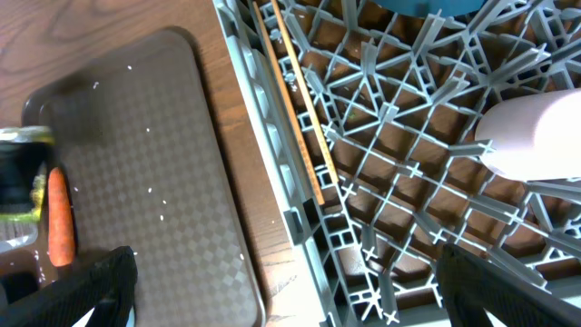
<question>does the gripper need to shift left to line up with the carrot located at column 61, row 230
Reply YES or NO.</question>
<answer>YES</answer>
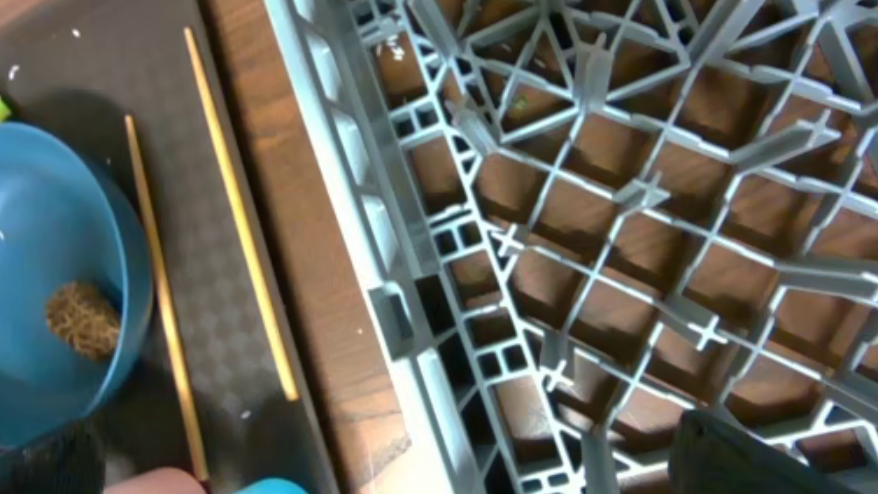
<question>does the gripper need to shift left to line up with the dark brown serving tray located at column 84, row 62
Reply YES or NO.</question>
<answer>YES</answer>
